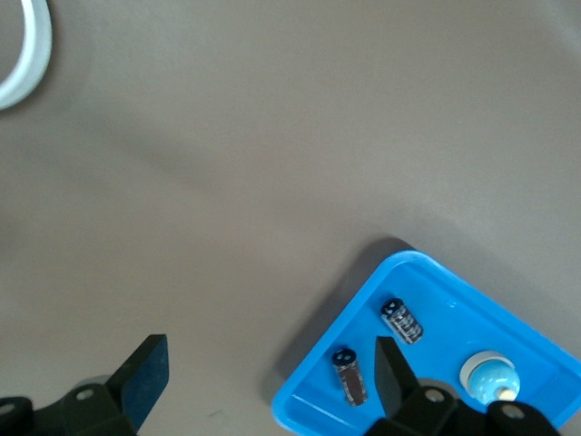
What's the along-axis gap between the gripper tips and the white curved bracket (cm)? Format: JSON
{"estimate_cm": 16.2}

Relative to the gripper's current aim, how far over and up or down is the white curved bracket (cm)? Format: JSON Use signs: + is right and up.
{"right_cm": -23.2, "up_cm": 17.3}

